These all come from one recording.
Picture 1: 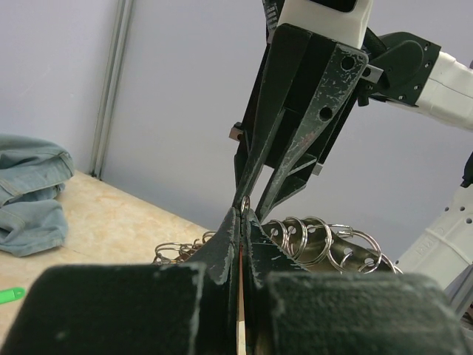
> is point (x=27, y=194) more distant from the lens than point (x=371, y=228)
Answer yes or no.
no
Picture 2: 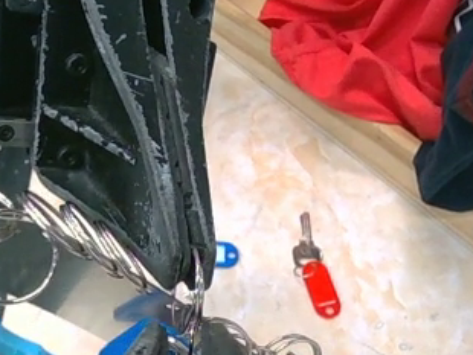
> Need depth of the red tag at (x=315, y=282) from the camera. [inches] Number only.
18.8
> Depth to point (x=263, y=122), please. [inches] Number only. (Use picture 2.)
22.3
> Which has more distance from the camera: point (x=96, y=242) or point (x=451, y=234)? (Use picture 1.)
point (x=96, y=242)
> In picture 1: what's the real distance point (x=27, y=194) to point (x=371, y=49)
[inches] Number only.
24.0
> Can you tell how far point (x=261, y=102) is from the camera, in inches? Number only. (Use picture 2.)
22.8
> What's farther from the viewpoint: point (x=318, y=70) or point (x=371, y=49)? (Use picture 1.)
point (x=371, y=49)
